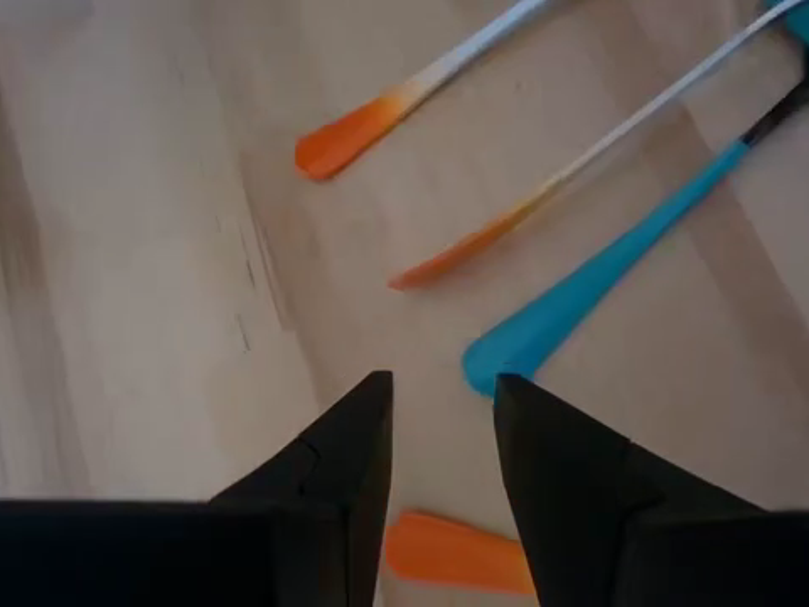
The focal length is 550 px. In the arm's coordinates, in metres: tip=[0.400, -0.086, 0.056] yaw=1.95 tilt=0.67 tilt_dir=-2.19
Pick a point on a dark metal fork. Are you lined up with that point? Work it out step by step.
Dark metal fork: pixel (513, 348)
Where the gripper would land, going straight down: (515, 408)
Gap right in the picture ≈ 0.001 m
Gap up in the picture ≈ 0.018 m
Picture right, in the arm's axes = (cos(yaw), sin(yaw)) = (cos(1.95), sin(1.95)) = (-0.370, 0.929)
Picture up, in the arm's axes = (-sin(yaw), cos(yaw)) = (-0.929, -0.370)
Move = gap right × picture right + gap up × picture up = 0.001 × (-0.370, 0.929) + 0.018 × (-0.929, -0.370) = (-0.017, -0.006) m
Goal = tip + move = (0.400, -0.086) + (-0.017, -0.006) = (0.383, -0.092) m
Length of the move = √((-0.017)² + (-0.006)²) = 0.018 m
Lined up (within 0.02 m)? 0.018 < 0.02, so yes
